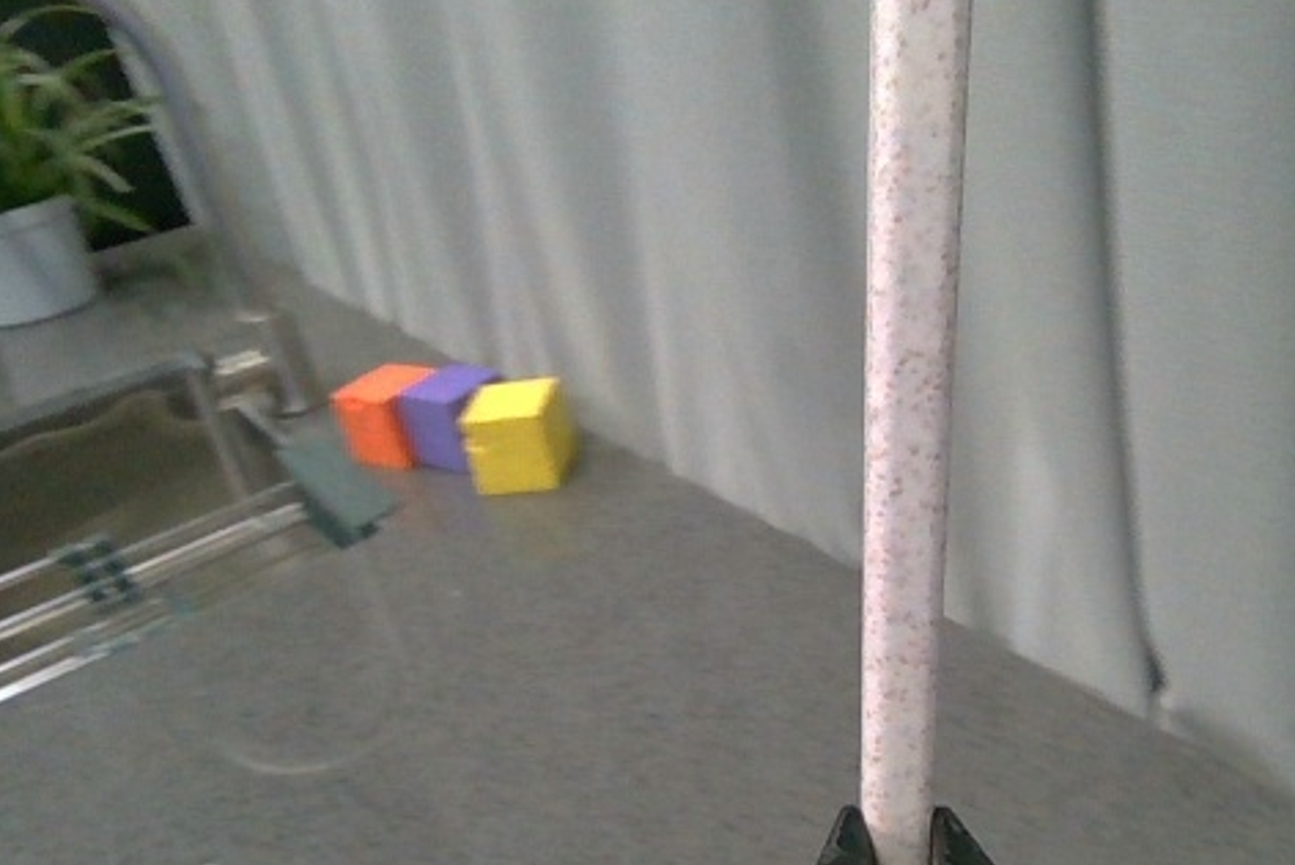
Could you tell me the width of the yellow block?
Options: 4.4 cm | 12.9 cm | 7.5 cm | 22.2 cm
7.5 cm
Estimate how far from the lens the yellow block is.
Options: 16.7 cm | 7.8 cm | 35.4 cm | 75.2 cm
75.2 cm
